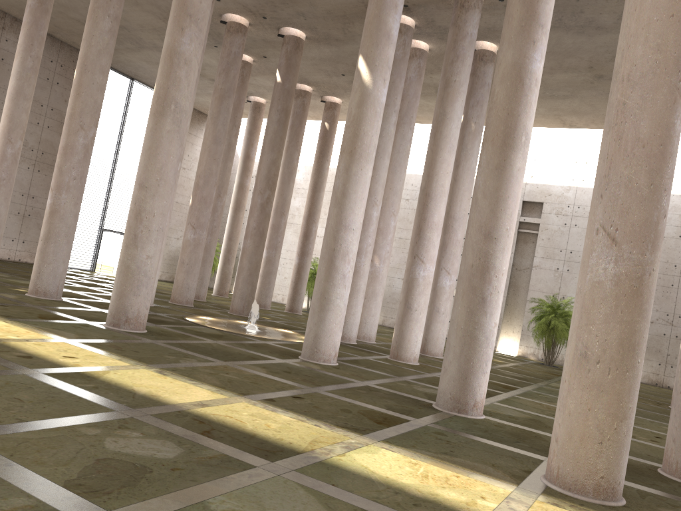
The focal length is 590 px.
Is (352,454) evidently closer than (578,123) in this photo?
Yes

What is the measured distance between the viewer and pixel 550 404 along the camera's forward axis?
42.6 ft

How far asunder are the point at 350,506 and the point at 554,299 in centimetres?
2447

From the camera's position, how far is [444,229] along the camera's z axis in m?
19.4

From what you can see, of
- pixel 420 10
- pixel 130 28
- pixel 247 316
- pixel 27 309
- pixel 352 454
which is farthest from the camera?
pixel 130 28

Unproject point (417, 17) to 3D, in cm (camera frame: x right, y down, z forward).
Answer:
(245, -753, 1869)

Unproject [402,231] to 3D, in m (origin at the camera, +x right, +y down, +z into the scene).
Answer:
(3.30, -1.25, 31.25)

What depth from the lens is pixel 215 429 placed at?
6.20 m

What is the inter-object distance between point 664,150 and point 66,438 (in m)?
6.58

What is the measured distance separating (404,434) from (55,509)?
4728mm

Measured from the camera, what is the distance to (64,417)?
5.64 meters

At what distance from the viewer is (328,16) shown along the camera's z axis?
19791 mm

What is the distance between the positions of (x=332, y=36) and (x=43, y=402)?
18.2 meters

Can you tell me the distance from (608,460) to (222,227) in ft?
108

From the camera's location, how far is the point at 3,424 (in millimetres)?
5121

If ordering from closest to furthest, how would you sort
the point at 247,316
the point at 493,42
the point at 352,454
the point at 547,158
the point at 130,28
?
the point at 352,454
the point at 493,42
the point at 247,316
the point at 130,28
the point at 547,158

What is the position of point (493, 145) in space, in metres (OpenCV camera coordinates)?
(2.58, -1.86, 9.97)

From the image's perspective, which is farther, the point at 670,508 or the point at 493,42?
the point at 493,42

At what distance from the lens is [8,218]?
2657cm

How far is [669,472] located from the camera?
805 cm

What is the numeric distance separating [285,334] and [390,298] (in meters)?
14.3

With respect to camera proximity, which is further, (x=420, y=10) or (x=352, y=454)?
(x=420, y=10)

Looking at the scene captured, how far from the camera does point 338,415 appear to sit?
26.1 feet
